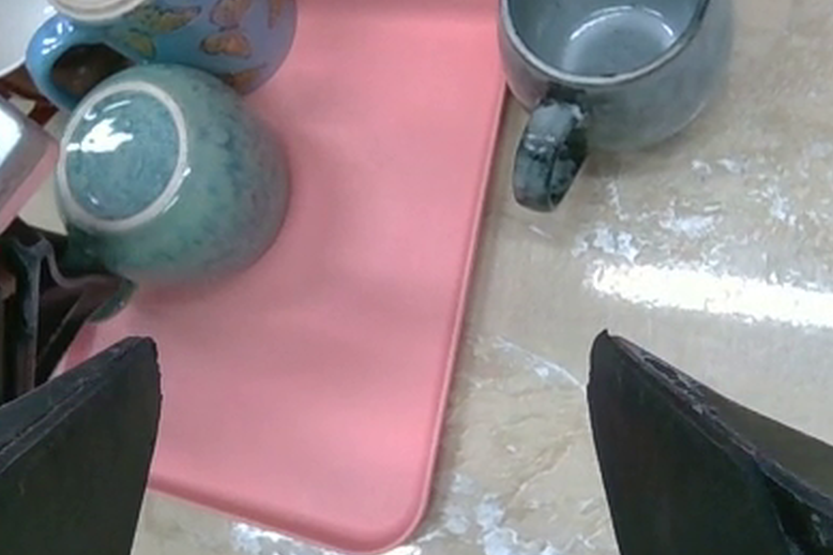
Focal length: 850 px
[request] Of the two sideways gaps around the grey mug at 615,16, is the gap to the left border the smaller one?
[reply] no
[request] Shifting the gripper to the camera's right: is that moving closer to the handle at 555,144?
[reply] yes
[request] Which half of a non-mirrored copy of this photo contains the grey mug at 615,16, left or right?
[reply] right
